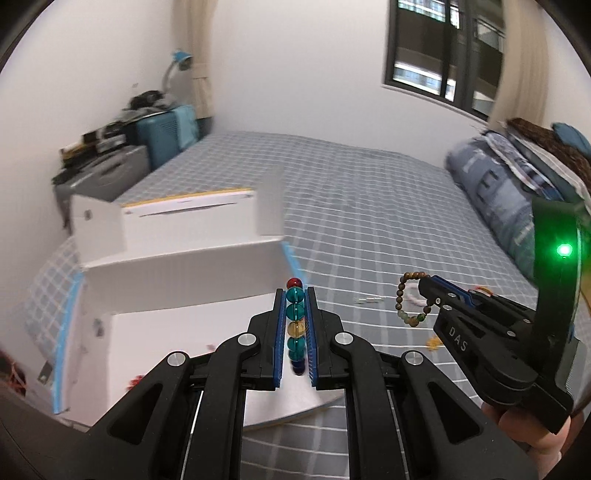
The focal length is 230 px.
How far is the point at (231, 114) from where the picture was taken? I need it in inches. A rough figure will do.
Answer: 46in.
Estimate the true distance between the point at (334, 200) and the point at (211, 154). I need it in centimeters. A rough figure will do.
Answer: 64cm.
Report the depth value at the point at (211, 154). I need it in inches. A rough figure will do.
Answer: 38in.
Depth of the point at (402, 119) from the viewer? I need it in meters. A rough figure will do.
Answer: 0.99m.
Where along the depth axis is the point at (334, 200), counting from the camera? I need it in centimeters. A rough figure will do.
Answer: 74cm.
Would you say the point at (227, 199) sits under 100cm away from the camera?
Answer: Yes.
